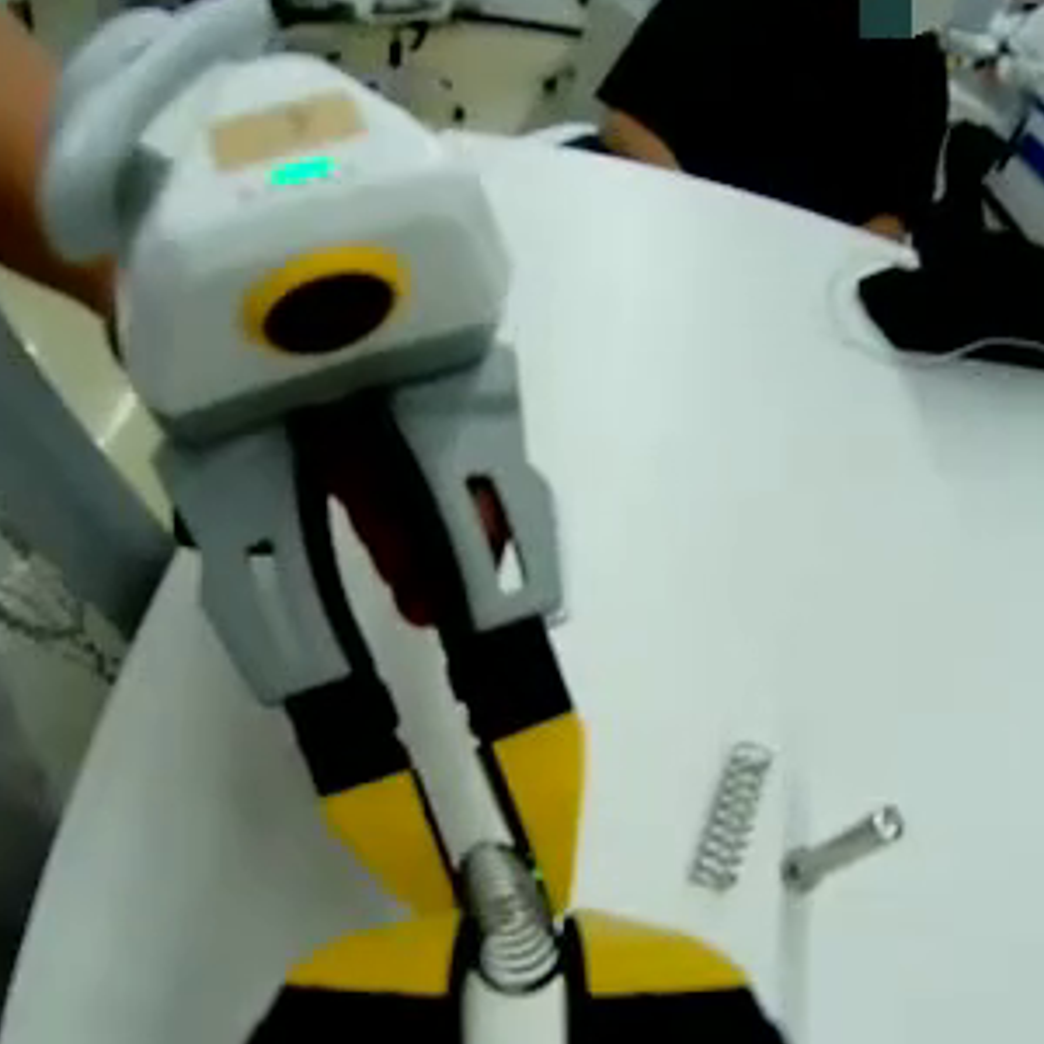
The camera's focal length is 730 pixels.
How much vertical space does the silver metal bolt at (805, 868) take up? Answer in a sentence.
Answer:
Its top is 0.058 m up.
